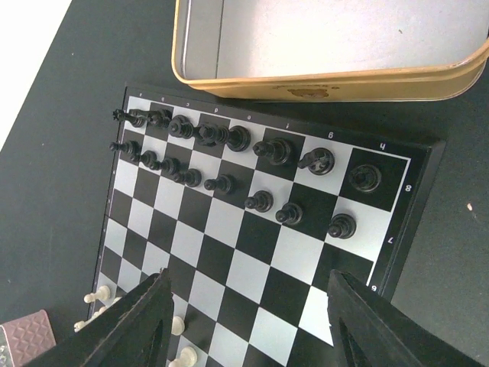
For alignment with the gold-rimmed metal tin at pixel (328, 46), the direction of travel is right.
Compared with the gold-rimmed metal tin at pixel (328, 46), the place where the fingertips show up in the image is lower.
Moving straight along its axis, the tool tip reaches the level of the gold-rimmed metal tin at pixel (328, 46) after 155 millimeters.
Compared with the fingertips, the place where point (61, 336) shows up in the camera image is lower.
